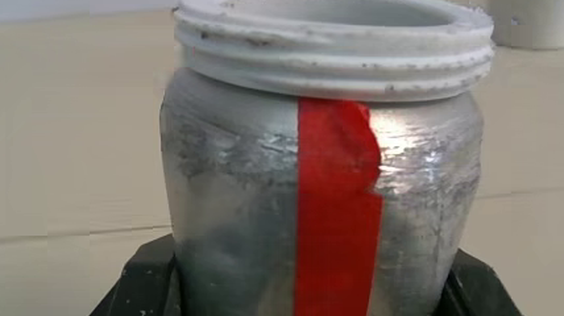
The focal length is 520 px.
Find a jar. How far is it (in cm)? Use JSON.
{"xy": [324, 229], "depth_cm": 6.0}
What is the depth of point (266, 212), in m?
0.060
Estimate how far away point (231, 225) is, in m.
0.063
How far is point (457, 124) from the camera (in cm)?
6.3
